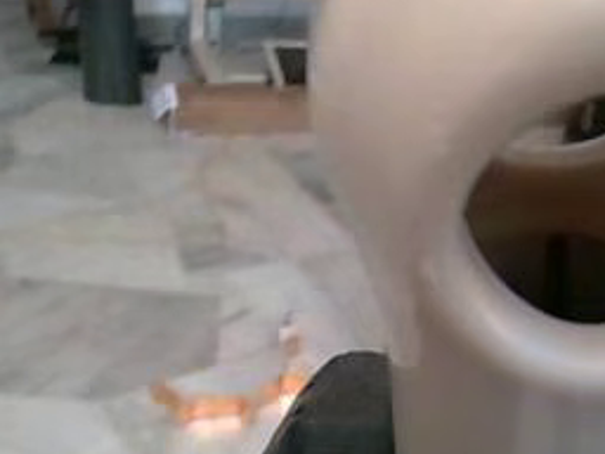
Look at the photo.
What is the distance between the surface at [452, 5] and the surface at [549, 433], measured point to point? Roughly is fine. 3 cm
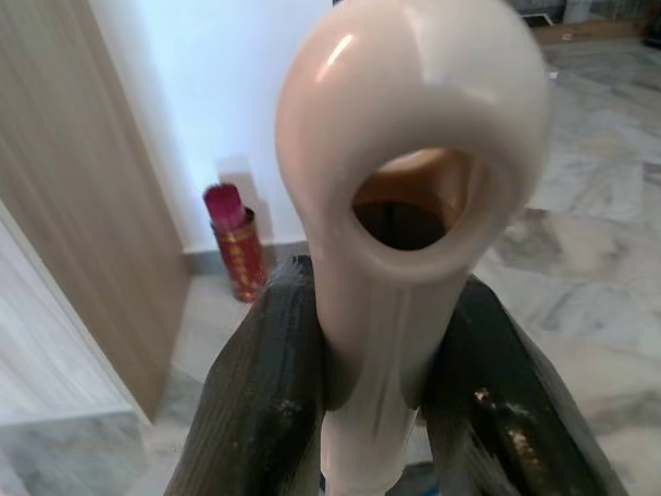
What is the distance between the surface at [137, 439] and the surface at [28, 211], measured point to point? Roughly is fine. 49 cm
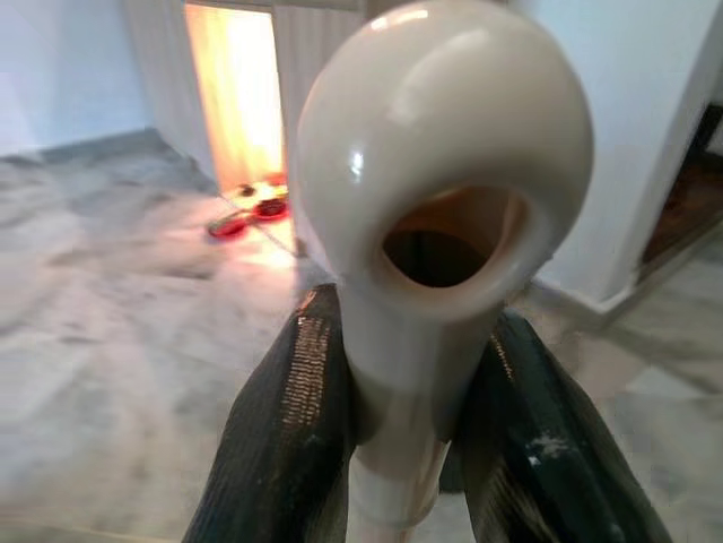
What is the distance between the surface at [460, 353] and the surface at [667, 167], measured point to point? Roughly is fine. 116 cm
